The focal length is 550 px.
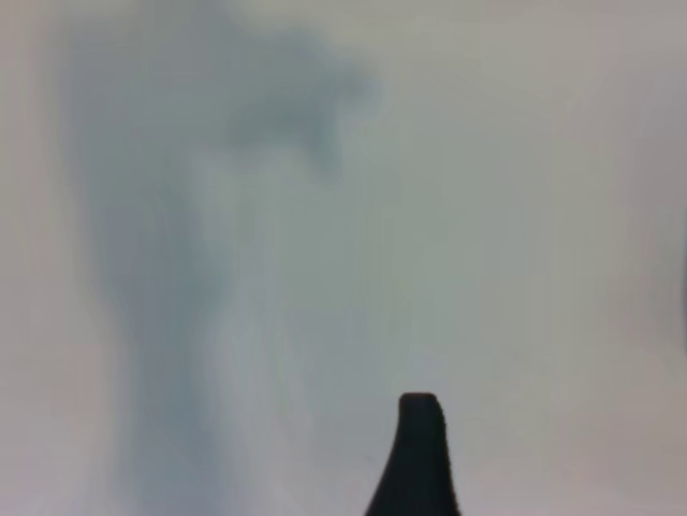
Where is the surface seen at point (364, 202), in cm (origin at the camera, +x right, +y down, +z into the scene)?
(1.0, -3.0, 40.6)

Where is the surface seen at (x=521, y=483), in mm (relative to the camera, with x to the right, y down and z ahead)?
(122, 171, 400)

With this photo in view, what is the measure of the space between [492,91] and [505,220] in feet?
0.315

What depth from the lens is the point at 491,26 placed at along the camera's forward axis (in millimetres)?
415

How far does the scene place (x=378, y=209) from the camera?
1.332ft

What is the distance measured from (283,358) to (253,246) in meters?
0.084

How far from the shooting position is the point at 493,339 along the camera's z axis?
404 mm

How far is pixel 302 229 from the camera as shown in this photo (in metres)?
0.404

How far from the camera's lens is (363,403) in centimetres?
40.0

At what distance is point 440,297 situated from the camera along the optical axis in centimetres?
40.4

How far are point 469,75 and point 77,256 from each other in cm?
31.3

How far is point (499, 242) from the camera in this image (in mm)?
408

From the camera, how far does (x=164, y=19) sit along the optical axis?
0.407 meters

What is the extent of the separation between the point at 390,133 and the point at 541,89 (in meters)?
0.118

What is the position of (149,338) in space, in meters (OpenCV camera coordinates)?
(-0.144, 0.067, 0.399)

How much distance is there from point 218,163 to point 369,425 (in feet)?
0.715

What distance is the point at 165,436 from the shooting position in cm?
39.6

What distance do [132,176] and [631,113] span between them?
370mm
